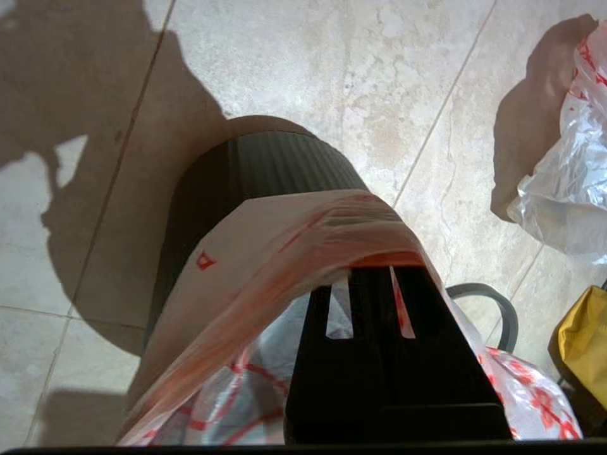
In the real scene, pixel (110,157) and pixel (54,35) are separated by 10.5 cm, point to point.
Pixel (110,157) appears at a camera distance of 39.0 cm.
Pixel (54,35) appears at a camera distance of 34.6 cm.
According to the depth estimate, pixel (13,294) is 40.4 cm from the camera.
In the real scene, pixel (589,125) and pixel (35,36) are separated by 52.6 cm, point to point.
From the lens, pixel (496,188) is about 55.6 cm away.
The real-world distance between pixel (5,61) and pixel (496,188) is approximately 55.7 cm.
